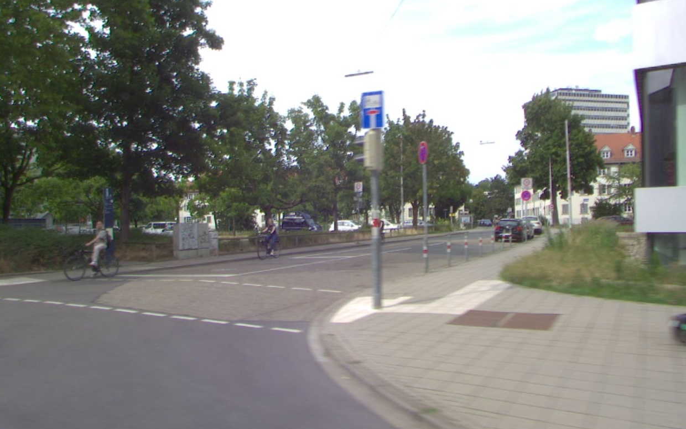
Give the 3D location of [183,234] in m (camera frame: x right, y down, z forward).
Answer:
(-6.78, 0.84, 22.76)

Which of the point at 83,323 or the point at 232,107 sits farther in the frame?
the point at 232,107

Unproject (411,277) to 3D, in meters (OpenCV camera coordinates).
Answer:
(1.80, 1.59, 14.39)

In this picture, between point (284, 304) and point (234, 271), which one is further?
point (234, 271)

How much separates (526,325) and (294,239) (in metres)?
24.9

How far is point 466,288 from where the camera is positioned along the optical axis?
11463 mm

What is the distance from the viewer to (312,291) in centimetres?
1216

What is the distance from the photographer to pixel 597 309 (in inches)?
334

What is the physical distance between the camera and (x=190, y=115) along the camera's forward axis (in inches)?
896

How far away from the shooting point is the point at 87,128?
20878mm

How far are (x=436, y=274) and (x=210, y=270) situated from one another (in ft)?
24.8

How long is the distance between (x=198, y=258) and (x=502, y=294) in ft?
52.2

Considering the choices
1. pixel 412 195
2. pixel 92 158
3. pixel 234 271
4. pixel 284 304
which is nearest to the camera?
pixel 284 304

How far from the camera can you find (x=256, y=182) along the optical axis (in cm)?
3279

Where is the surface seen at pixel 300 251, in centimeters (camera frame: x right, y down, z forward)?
(-225, 184, 2826)

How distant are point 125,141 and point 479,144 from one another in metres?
35.1

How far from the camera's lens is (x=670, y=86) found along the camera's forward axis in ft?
57.2

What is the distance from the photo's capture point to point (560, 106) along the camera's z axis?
76946 mm

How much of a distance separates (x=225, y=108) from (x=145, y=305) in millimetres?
15918

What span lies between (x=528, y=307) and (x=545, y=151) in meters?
72.0

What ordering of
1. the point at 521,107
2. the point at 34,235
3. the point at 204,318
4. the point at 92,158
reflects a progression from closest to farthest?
the point at 204,318 → the point at 34,235 → the point at 92,158 → the point at 521,107

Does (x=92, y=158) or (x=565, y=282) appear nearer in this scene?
(x=565, y=282)

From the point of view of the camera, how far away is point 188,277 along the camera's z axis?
15336 mm
